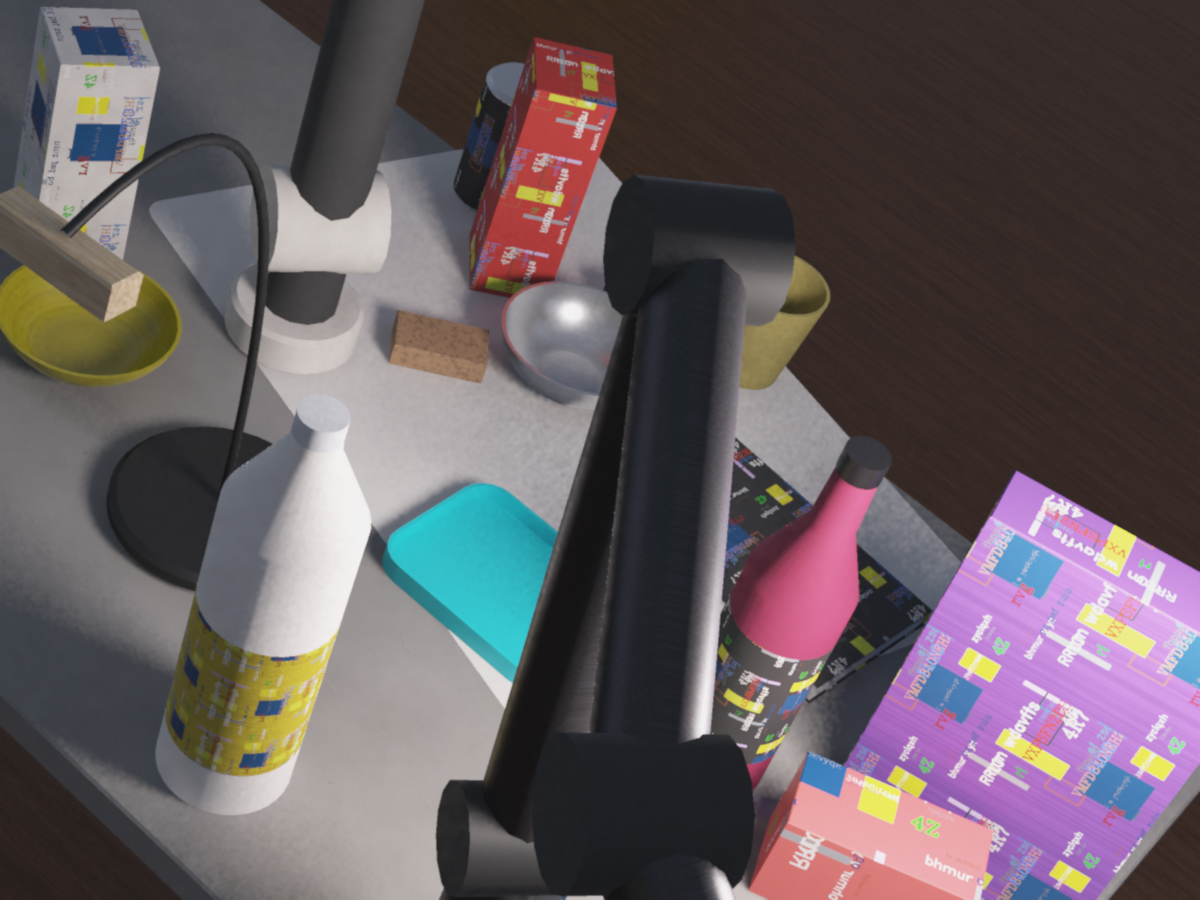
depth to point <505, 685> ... 1.55m.
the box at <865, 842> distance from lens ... 1.44m.
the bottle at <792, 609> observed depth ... 1.40m.
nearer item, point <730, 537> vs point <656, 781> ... Point <656, 781>.
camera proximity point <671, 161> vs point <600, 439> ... Point <600, 439>.
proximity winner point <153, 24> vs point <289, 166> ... Point <289, 166>.
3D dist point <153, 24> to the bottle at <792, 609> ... 0.92m.
